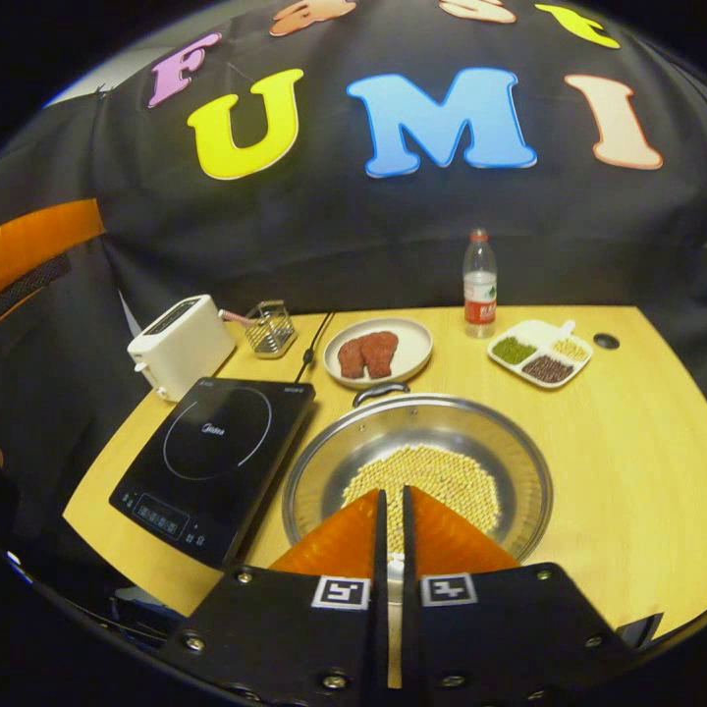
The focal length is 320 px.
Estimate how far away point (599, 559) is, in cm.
22.0
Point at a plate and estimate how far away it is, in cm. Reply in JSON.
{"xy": [414, 345], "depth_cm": 61.1}
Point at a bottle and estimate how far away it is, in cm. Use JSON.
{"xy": [480, 261], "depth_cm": 51.0}
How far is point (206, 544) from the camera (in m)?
0.252
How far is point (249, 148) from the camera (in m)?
0.489
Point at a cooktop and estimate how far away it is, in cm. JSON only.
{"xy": [192, 487], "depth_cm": 32.0}
